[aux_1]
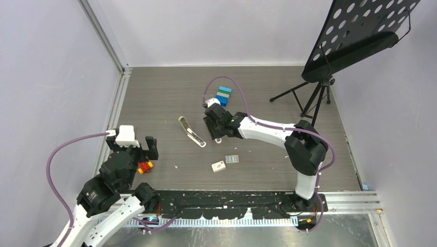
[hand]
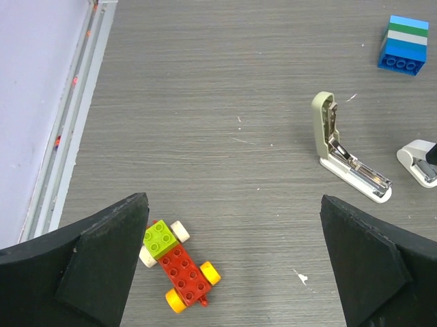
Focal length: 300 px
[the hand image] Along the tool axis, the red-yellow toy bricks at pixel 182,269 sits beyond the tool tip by 4 cm.
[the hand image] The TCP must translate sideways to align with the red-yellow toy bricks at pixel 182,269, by 6 cm to the left.
